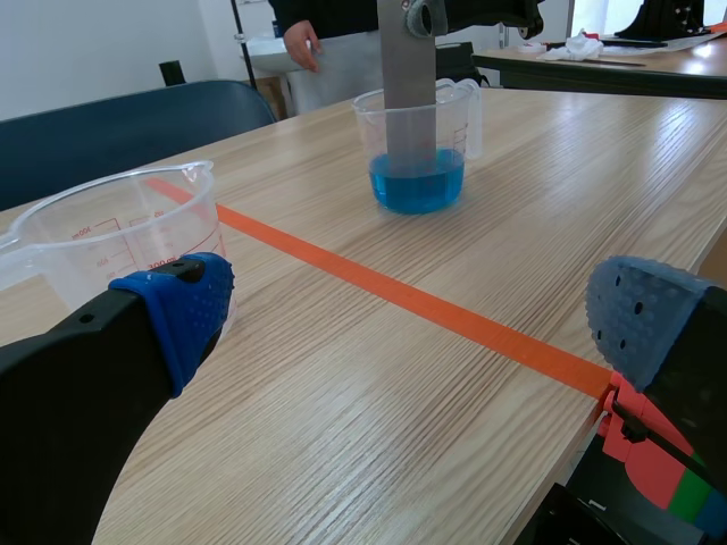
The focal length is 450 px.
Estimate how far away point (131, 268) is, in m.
0.195
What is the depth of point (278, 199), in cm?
43.2
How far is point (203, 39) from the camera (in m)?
2.359
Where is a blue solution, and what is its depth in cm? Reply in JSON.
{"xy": [423, 192], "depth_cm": 34.8}
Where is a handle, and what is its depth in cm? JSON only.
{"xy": [16, 256], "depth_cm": 19.0}
